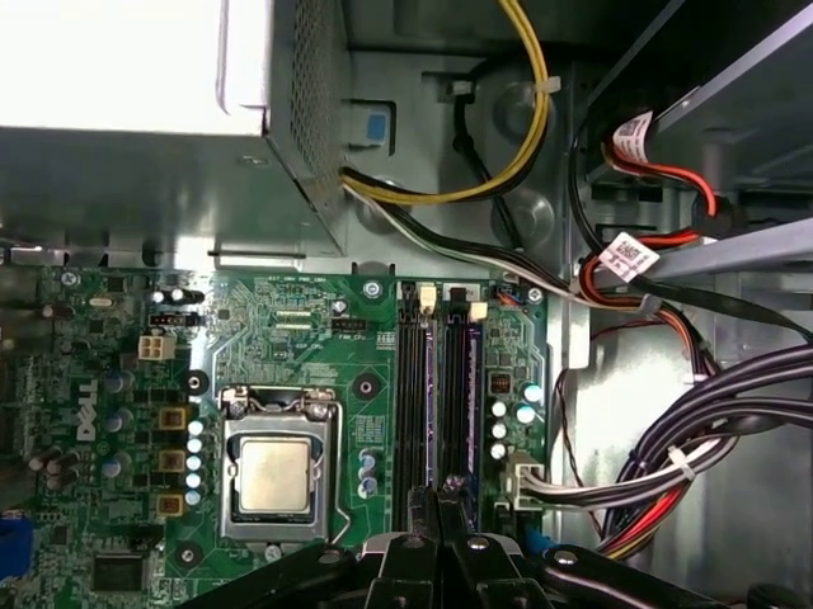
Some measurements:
If the CPU socket swapped spots with whatever lies at the centre of the frame, would the centre item head left or right?
A. left
B. right
A.
To slide the CPU socket toward the centre of the photo, which side of it should I push, left or right?
A. right
B. left
B.
